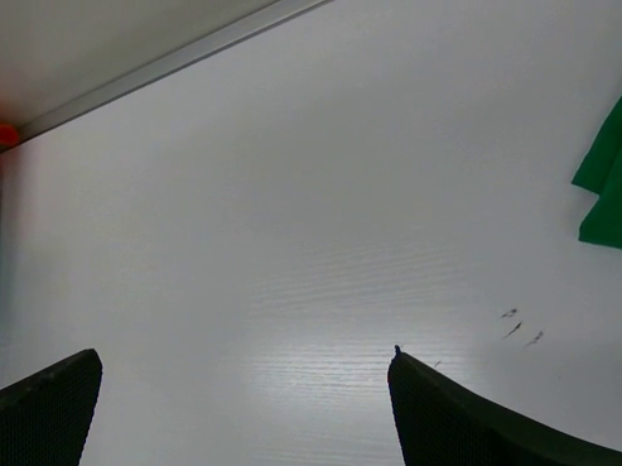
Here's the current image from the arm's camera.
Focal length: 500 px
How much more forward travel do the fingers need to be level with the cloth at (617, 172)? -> 161 mm.
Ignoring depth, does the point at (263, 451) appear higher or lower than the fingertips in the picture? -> Lower.
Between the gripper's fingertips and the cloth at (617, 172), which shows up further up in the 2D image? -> The cloth at (617, 172).
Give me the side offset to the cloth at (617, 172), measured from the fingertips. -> Right by 213 mm.
